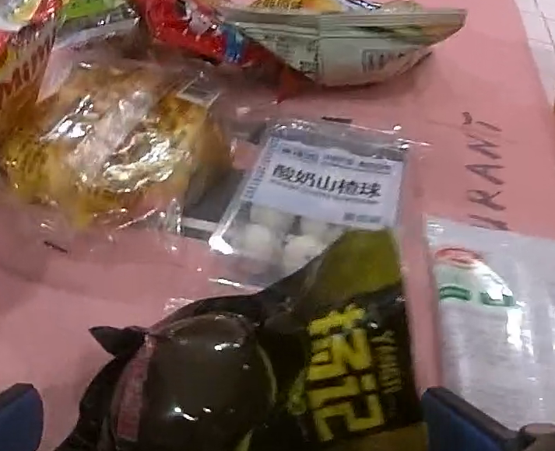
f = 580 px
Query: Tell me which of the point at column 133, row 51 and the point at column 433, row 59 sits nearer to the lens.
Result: point at column 133, row 51
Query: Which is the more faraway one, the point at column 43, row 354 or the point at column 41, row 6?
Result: point at column 41, row 6
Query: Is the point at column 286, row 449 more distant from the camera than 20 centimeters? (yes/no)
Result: no
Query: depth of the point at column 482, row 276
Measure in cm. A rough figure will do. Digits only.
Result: 20
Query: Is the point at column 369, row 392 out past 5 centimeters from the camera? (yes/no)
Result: yes
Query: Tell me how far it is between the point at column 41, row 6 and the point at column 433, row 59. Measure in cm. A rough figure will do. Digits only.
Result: 22
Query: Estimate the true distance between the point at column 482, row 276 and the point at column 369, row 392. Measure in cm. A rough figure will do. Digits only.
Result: 9
